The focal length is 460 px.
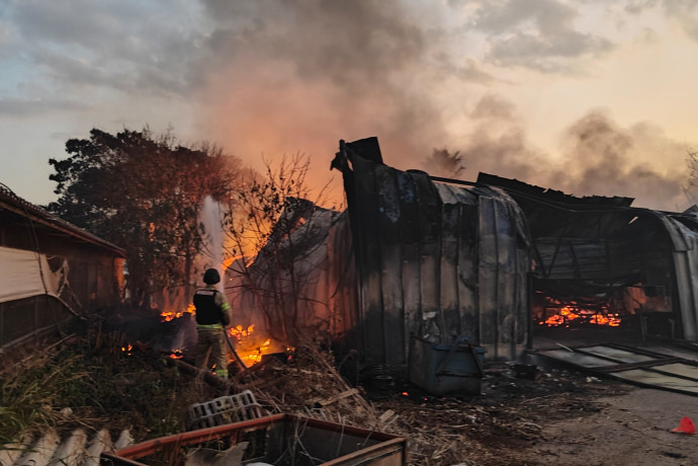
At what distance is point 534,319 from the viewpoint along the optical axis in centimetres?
1748

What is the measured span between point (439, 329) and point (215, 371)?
18.2ft

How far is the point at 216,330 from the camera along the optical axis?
809cm

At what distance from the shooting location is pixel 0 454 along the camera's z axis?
438cm

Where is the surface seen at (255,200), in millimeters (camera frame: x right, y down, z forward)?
(-2564, -901, 12570)

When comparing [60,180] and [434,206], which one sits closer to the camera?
[434,206]

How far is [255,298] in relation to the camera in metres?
16.3

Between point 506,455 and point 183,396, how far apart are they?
14.8 ft

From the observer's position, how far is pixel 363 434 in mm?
3162

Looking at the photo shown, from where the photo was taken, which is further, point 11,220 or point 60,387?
point 11,220

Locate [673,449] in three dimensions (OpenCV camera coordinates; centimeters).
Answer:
(425, 283, 601)

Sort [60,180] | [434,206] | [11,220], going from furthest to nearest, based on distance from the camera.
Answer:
[60,180], [434,206], [11,220]

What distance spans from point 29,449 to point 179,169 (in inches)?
755

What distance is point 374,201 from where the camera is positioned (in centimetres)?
1109

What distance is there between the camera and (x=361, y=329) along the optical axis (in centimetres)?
1059

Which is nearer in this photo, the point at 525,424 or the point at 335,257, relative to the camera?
the point at 525,424

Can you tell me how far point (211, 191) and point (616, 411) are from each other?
19.9 meters

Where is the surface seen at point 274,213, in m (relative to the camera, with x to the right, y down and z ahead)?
(-2.03, -0.54, 12.55)

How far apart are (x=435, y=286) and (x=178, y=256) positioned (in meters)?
12.4

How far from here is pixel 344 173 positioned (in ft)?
36.7

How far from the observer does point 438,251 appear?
449 inches

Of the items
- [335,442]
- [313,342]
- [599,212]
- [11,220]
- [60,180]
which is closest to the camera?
[335,442]

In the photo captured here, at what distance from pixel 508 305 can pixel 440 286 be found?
6.96ft
